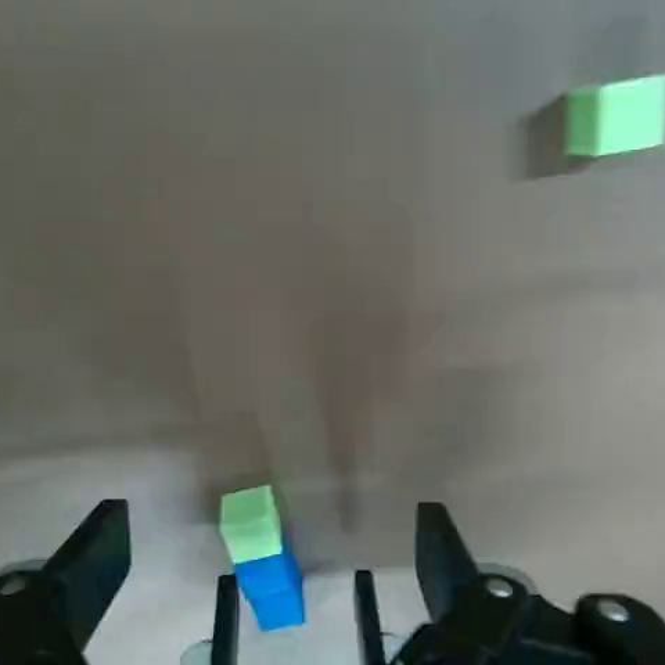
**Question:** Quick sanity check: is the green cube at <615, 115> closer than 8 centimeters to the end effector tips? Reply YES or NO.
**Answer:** NO

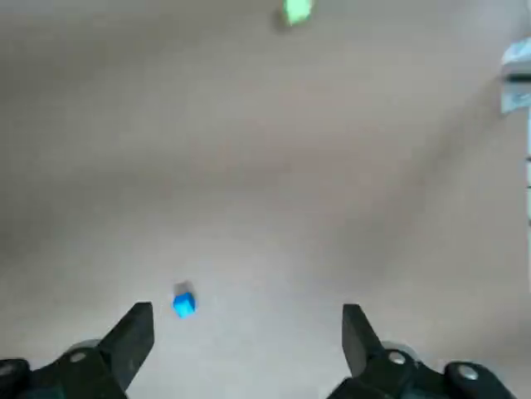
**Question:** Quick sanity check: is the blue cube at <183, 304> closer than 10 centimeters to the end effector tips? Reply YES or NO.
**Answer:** NO

